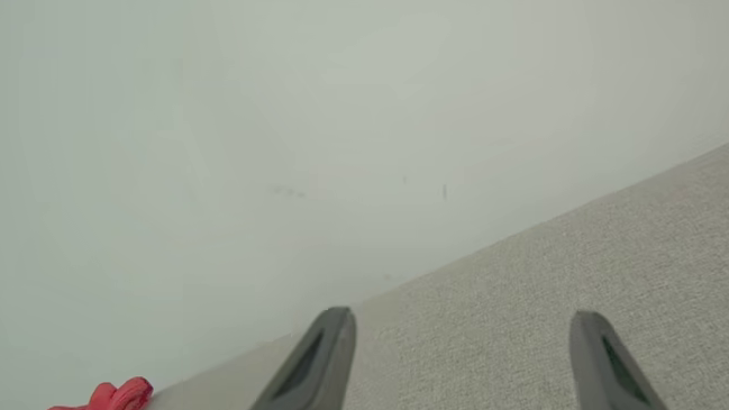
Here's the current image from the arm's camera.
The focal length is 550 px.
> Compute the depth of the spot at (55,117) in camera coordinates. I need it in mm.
674 mm
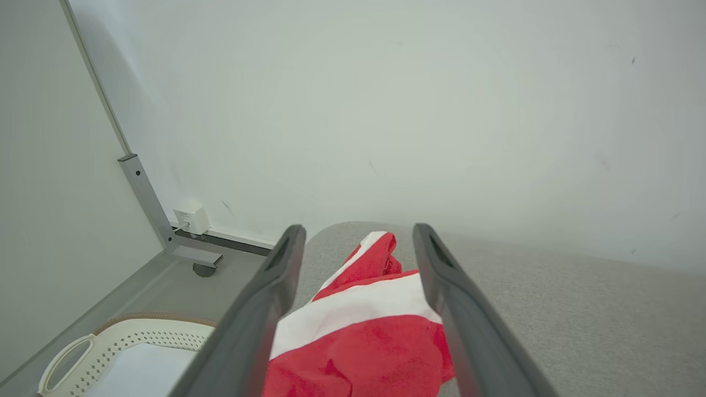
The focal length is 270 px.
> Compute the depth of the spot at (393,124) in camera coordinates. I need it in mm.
524 mm
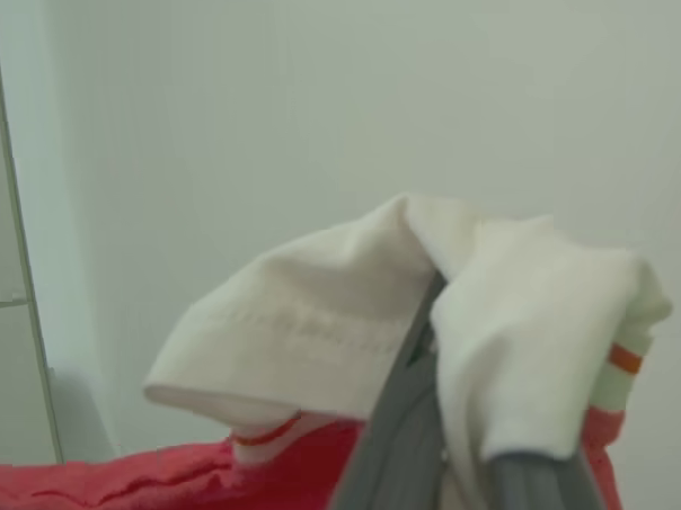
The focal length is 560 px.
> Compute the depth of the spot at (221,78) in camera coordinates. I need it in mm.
802 mm
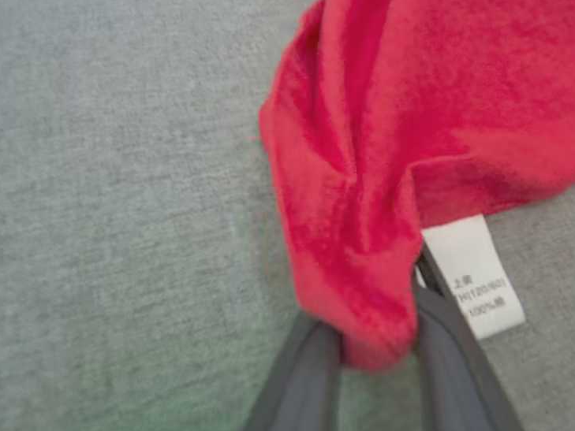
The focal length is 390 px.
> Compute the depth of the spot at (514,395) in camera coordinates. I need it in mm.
84 mm
